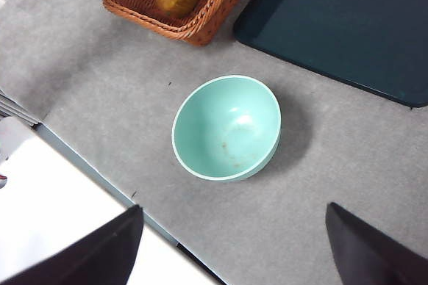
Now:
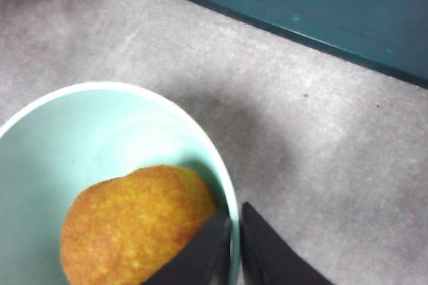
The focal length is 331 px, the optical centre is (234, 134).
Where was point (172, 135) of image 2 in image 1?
[253, 102]
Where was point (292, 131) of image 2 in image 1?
[305, 106]
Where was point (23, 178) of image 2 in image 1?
[196, 112]
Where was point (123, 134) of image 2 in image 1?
[233, 102]
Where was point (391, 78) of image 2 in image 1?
[349, 85]
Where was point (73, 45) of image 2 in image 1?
[210, 69]
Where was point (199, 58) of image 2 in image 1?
[267, 76]
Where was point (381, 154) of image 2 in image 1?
[341, 115]
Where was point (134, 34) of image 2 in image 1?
[238, 65]
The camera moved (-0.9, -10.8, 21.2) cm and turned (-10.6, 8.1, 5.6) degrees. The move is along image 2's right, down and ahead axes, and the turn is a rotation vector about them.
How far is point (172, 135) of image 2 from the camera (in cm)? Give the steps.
Same point in image 1: (253, 102)
Lens distortion: small
Corrected for the turn = (253, 102) rotated by (10.6, -8.1, -5.6) degrees = (199, 39)
Parallax in y = 39 - 135 = -96 px
Pixels from centre = 39 - 134 = -95 px
Depth = (focal length * move down - pixels from centre * move ahead) / parallax = (331 * (-10.8) - (-95) * 21.2) / (-96) = (-3574.8 - (-2014)) / (-96) = -1560.8 / (-96) = 16.3 cm
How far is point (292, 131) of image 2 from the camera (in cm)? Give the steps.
Same point in image 1: (305, 106)
Lens distortion: small
Corrected for the turn = (305, 106) rotated by (10.6, -8.1, -5.6) degrees = (253, 39)
Parallax in y = 39 - 131 = -92 px
Pixels from centre = 39 - 134 = -95 px
Depth = (focal length * move down - pixels from centre * move ahead) / parallax = (331 * (-10.8) - (-95) * 21.2) / (-92) = (-3574.8 - (-2014)) / (-92) = -1560.8 / (-92) = 17.0 cm
